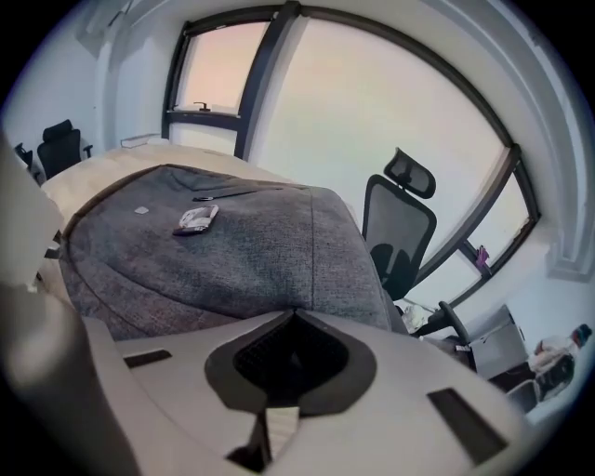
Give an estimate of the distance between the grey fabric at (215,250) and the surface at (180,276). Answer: From the grey fabric at (215,250) to the surface at (180,276) it is 43 mm.
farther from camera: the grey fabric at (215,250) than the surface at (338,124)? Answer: No
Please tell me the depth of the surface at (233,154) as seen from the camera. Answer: The camera's distance to the surface at (233,154) comes out to 798 mm.
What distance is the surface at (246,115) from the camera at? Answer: Looking through the camera, the surface at (246,115) is about 633 mm away.
